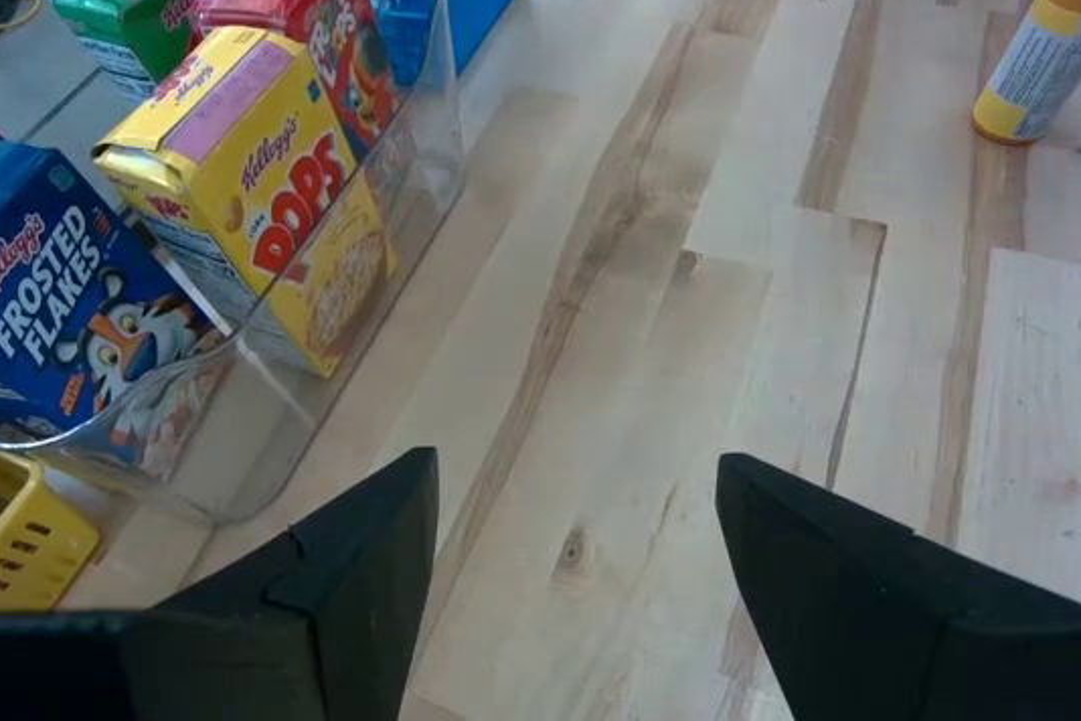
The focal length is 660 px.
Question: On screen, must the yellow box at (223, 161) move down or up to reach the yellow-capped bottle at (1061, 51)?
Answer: up

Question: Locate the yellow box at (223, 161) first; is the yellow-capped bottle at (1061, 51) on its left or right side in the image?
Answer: right

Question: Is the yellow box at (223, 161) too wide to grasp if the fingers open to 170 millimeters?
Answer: No

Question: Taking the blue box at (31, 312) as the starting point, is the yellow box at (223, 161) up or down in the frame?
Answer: up

